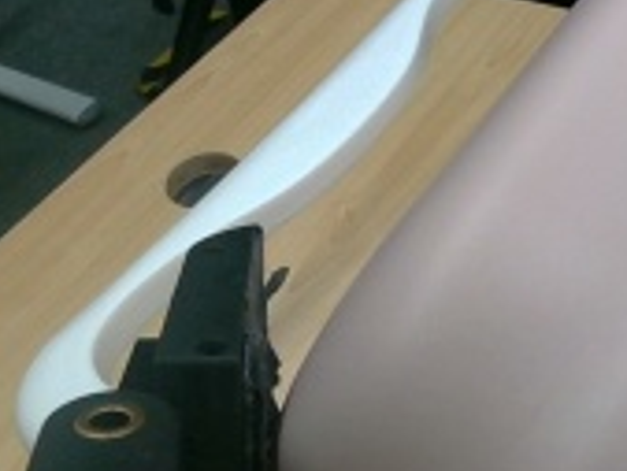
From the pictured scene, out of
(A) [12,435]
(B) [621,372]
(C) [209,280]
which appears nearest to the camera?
(B) [621,372]

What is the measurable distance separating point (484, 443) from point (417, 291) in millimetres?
14

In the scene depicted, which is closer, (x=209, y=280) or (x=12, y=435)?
(x=209, y=280)

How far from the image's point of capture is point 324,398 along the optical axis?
7.3 cm

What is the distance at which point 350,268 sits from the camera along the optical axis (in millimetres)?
436

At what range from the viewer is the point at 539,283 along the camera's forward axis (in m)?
0.069

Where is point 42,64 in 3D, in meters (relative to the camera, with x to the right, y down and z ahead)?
(-0.612, -0.382, 1.856)

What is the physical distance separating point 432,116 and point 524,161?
1.471 ft

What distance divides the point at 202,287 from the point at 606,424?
49 mm

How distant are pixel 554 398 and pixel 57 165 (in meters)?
1.629

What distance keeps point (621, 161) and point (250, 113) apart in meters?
0.480

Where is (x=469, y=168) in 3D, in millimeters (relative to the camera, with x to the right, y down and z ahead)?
(14, -6, 76)

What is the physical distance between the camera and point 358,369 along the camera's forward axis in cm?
7.2

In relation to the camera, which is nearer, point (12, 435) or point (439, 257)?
point (439, 257)

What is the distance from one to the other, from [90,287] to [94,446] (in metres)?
0.398

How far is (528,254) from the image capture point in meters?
0.070

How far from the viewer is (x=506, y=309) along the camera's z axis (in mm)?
69

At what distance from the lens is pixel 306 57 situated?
0.577 meters

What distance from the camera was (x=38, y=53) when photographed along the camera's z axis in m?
1.890

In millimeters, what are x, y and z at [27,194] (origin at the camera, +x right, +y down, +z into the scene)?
(-548, -76, 1554)

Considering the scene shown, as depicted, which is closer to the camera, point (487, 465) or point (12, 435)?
point (487, 465)

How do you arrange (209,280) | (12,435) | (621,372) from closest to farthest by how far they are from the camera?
(621,372) < (209,280) < (12,435)

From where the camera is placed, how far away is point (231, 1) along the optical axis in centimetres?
166.6
